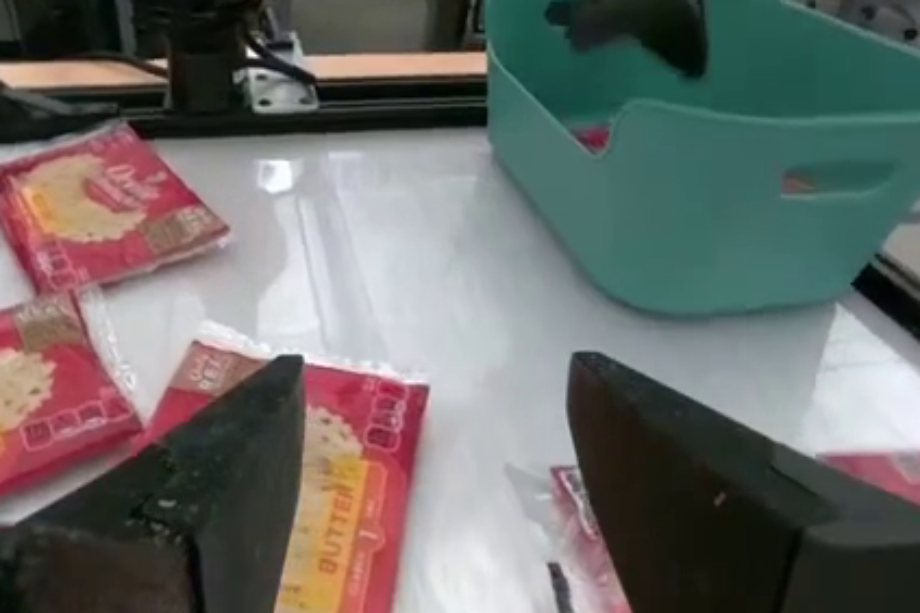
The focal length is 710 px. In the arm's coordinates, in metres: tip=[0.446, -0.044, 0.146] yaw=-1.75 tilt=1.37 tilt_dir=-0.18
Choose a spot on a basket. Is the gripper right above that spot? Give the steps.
Basket: pixel (747, 181)
Where the gripper would land: below the picture
Error right in the picture ~ 0.154 m
Error up in the picture ~ 0.195 m
Picture right, in the arm's axes = (cos(yaw), sin(yaw)) = (cos(-1.75), sin(-1.75)) = (-0.178, -0.984)
Picture up, in the arm's axes = (-sin(yaw), cos(yaw)) = (0.984, -0.178)
Move = error right * picture right + error up * picture up = 0.154 * (-0.178, -0.984) + 0.195 * (0.984, -0.178) = (0.164, -0.186) m
Goal = tip + move = (0.446, -0.044) + (0.164, -0.186) = (0.610, -0.230) m
Length of the move = sqrt(0.164**2 + (-0.186)**2) = 0.248 m
Lined up (within 0.02 m)? 0.248 >= 0.02, so no
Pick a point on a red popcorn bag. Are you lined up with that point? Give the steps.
Red popcorn bag: pixel (105, 216)
Where the gripper would land: below the picture
Error right in the picture ~ -0.158 m
Error up in the picture ~ 0.269 m
Picture right, in the arm's axes = (cos(yaw), sin(yaw)) = (cos(-1.75), sin(-1.75)) = (-0.178, -0.984)
Picture up, in the arm's axes = (-sin(yaw), cos(yaw)) = (0.984, -0.178)
Move = error right * picture right + error up * picture up = -0.158 * (-0.178, -0.984) + 0.269 * (0.984, -0.178) = (0.293, 0.108) m
Goal = tip + move = (0.446, -0.044) + (0.293, 0.108) = (0.739, 0.064) m
Length of the move = sqrt(0.293**2 + 0.108**2) = 0.312 m
Lined up (within 0.02 m)? 0.312 >= 0.02, so no
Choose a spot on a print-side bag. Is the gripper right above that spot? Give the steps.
Print-side bag: pixel (366, 405)
Where the gripper would land: below the picture
Error right in the picture ~ -0.009 m
Error up in the picture ~ 0.132 m
Picture right, in the arm's axes = (cos(yaw), sin(yaw)) = (cos(-1.75), sin(-1.75)) = (-0.178, -0.984)
Picture up, in the arm's axes = (-sin(yaw), cos(yaw)) = (0.984, -0.178)
Move = error right * picture right + error up * picture up = -0.009 * (-0.178, -0.984) + 0.132 * (0.984, -0.178) = (0.131, -0.015) m
Goal = tip + move = (0.446, -0.044) + (0.131, -0.015) = (0.577, -0.059) m
Length of the move = sqrt(0.131**2 + (-0.015)**2) = 0.132 m
Lined up (within 0.02 m)? 0.132 >= 0.02, so no
